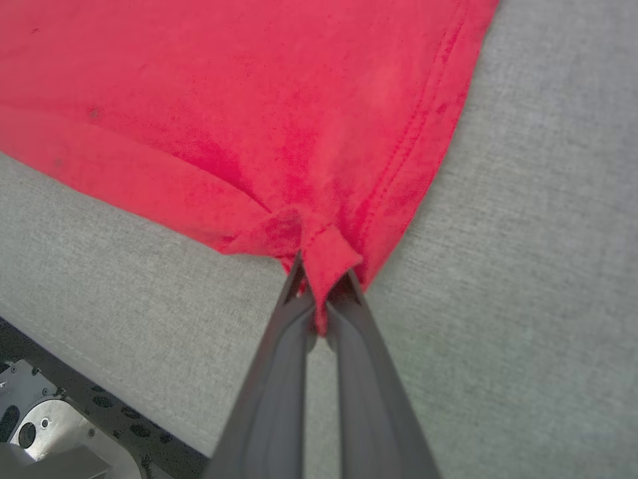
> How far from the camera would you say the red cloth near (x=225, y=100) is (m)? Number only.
0.151
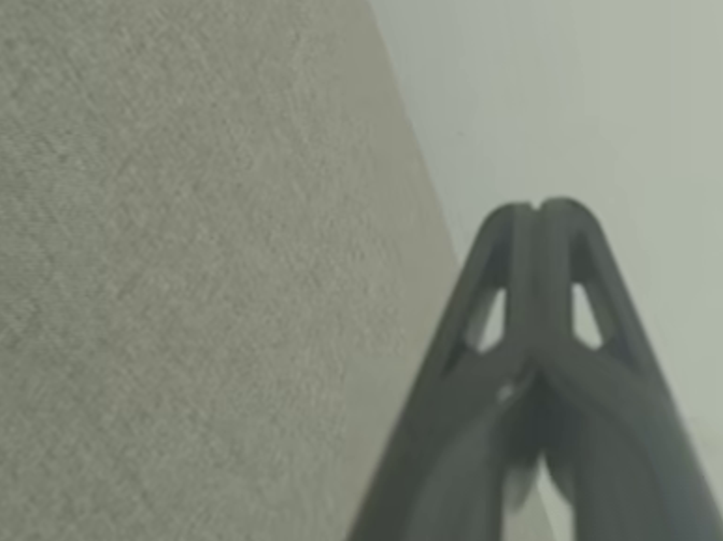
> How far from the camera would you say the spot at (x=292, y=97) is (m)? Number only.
0.304
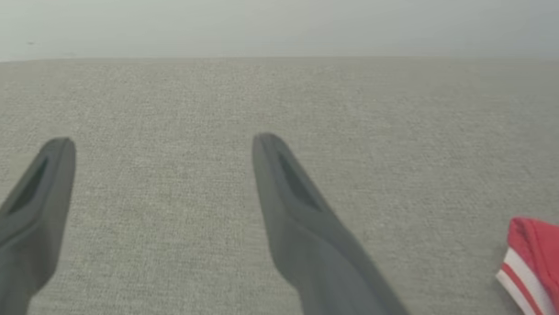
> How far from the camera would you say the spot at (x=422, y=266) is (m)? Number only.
0.244
